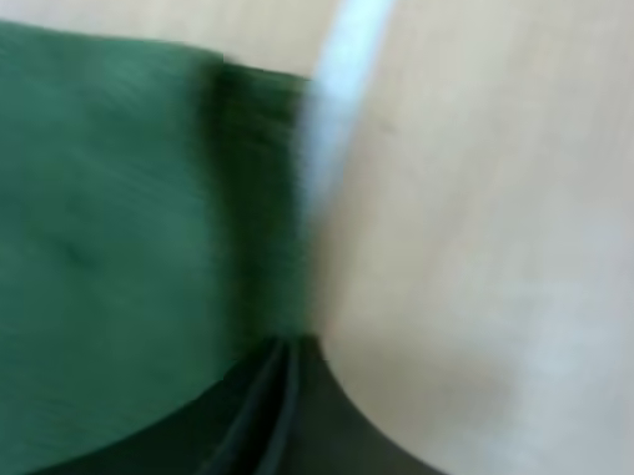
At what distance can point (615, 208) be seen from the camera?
146 millimetres

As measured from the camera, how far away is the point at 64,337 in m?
0.14

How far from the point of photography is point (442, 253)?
0.15 metres

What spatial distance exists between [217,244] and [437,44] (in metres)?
0.10

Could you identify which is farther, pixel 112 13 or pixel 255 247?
pixel 112 13

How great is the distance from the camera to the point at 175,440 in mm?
66

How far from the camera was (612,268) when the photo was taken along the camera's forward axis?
0.472 feet

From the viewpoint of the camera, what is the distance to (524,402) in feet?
0.47

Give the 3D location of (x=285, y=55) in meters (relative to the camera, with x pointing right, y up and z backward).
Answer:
(-0.010, 0.060, -0.159)

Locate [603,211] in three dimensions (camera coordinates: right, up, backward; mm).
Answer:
(90, 8, -146)

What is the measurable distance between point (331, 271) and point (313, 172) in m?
0.03

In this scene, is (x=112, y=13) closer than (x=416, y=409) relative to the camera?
No

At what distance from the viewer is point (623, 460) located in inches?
5.44

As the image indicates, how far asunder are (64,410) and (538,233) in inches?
5.76

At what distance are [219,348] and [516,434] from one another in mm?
91

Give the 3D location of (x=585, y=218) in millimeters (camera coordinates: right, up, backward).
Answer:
(85, 6, -146)

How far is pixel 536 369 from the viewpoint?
143mm

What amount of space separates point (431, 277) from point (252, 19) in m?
0.10

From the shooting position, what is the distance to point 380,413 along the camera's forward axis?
0.474 feet

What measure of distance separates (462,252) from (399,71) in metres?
0.06
